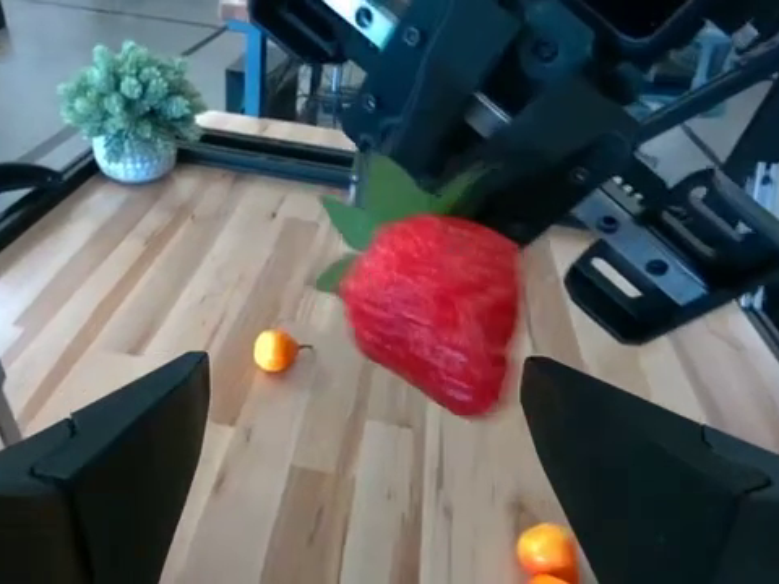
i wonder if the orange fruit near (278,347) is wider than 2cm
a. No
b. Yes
b. Yes
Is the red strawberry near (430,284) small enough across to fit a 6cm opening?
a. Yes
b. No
a. Yes
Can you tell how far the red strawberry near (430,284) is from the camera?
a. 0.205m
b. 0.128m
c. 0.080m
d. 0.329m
c. 0.080m
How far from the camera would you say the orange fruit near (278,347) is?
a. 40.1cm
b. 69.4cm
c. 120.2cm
a. 40.1cm
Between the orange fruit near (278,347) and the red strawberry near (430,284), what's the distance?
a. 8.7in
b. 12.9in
b. 12.9in
